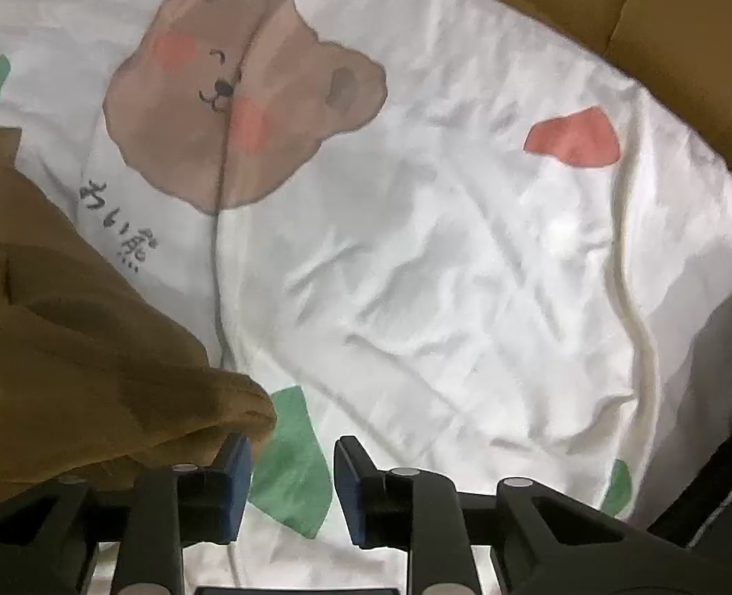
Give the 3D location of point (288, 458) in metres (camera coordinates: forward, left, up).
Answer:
(0.249, 0.038, -0.080)

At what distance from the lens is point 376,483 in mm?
98

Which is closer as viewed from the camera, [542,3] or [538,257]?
[538,257]

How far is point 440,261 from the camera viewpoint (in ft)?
0.955

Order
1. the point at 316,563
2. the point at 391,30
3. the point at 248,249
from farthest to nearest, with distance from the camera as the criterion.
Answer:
the point at 391,30 > the point at 248,249 > the point at 316,563

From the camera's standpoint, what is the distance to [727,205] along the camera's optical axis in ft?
0.981

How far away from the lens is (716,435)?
0.255m

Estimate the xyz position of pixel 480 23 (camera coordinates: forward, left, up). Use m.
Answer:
(0.358, -0.094, 0.213)

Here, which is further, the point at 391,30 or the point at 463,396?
the point at 391,30

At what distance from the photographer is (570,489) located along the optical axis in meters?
0.246

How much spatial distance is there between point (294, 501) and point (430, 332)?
0.372 feet

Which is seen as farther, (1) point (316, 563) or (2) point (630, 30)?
(2) point (630, 30)

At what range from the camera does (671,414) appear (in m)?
0.264

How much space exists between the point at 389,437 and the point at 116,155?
0.237 metres

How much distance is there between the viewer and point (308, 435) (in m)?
0.254

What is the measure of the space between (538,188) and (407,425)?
6.65 inches

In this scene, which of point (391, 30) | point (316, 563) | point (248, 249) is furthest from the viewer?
point (391, 30)

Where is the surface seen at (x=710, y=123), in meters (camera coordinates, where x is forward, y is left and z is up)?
(0.321, -0.270, 0.137)

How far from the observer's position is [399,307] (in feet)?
0.919

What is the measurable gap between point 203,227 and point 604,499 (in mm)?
270

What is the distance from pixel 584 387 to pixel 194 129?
0.925 ft

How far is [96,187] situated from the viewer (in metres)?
0.286

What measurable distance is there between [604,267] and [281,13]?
283 mm
